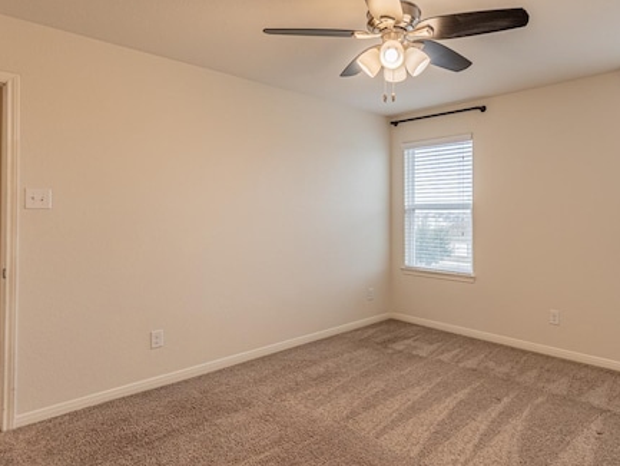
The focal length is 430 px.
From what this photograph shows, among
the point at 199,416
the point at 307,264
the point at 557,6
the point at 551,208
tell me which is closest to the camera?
the point at 557,6

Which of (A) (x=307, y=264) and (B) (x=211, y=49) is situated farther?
(A) (x=307, y=264)

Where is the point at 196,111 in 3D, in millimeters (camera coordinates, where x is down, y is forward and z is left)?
(-968, 3448, 870)

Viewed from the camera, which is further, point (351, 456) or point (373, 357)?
point (373, 357)

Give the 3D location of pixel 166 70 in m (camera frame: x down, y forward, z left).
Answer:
(-1.22, 3.29, 1.05)

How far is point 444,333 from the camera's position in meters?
4.35

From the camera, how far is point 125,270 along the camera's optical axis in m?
3.19

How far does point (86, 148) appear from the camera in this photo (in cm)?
299

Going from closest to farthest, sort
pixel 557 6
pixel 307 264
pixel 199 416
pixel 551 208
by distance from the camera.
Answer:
pixel 557 6 < pixel 199 416 < pixel 551 208 < pixel 307 264

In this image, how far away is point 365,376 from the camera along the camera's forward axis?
3342mm

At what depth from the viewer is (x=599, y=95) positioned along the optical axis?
316 cm

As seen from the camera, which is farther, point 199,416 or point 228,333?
point 228,333

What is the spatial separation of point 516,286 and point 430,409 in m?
1.71

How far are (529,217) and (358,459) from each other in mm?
2637

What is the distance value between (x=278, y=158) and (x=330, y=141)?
2.18ft

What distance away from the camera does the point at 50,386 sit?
2922 millimetres

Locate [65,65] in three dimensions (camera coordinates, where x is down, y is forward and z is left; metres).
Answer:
(-1.07, 2.87, 1.53)

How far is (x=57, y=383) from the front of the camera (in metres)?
2.95

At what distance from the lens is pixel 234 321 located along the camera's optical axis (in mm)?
3742

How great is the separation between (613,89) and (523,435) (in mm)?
2688

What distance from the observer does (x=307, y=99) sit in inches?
161

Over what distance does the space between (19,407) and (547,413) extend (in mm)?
3213

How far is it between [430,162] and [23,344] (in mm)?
3797
